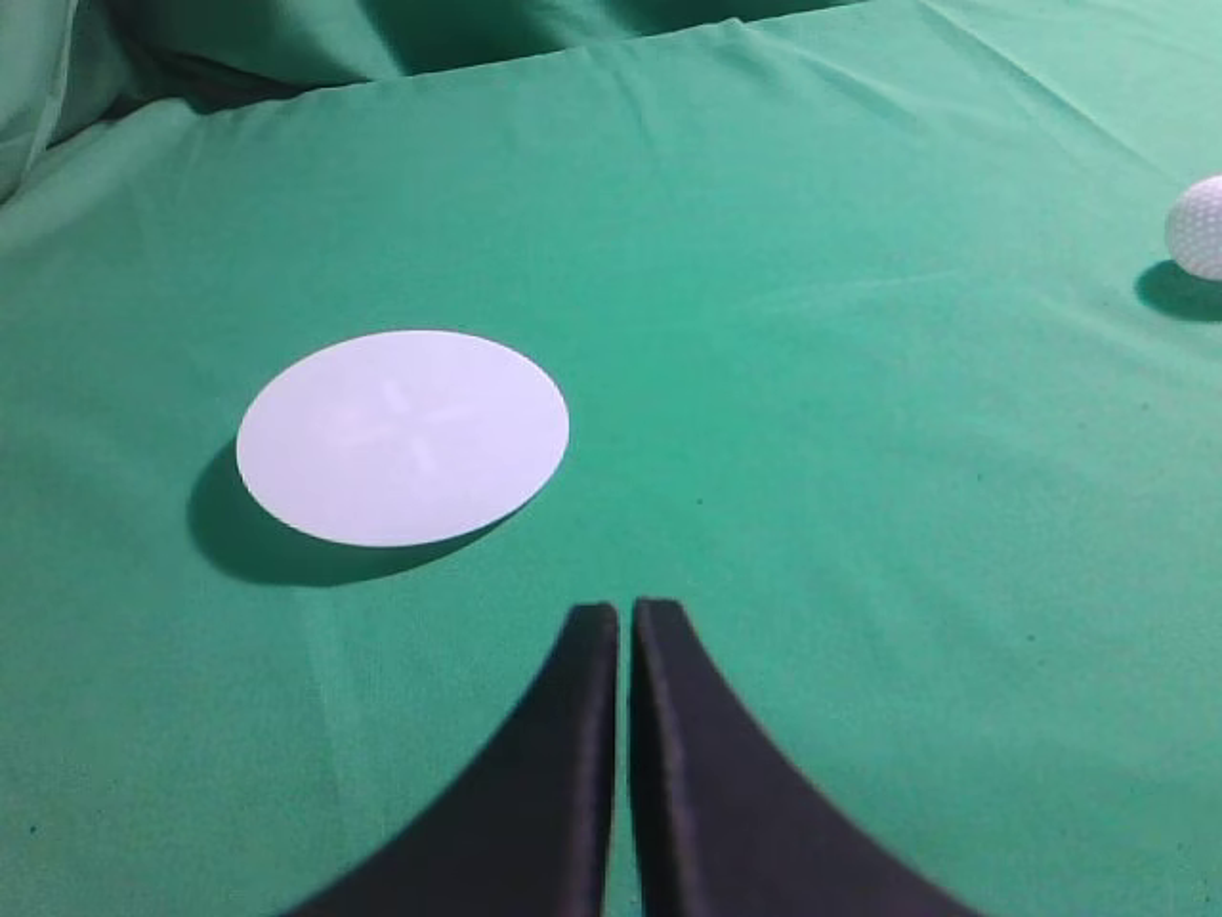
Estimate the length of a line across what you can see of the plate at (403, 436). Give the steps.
True span ≈ 11.8 cm
Edges: (237, 439), (568, 439)
Apparent span = 568 − 237 = 331 px
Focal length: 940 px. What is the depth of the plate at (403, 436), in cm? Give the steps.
Depth = focal length × true span ÷ apparent span = 940 × 11.8 ÷ 331 = 33.5 cm
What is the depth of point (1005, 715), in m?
0.242
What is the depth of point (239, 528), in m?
0.321
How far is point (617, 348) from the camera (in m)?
0.382
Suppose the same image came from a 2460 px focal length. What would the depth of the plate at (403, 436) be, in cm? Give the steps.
Depth = focal length × true span ÷ apparent span = 2460 × 11.8 ÷ 331 = 87.7 cm
